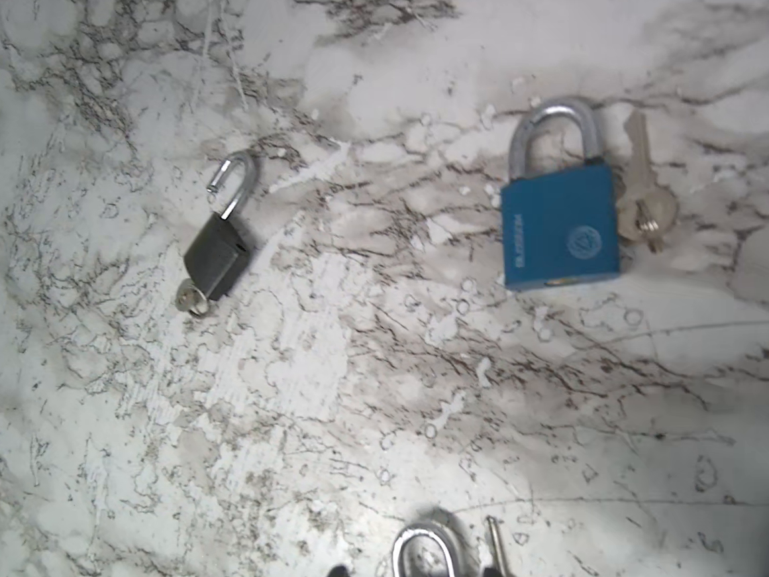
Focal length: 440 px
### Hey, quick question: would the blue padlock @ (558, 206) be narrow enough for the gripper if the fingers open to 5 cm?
Yep

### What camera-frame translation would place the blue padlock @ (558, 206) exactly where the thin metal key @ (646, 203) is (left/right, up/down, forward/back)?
3.0 cm to the right; 0.1 cm up; 0.1 cm forward

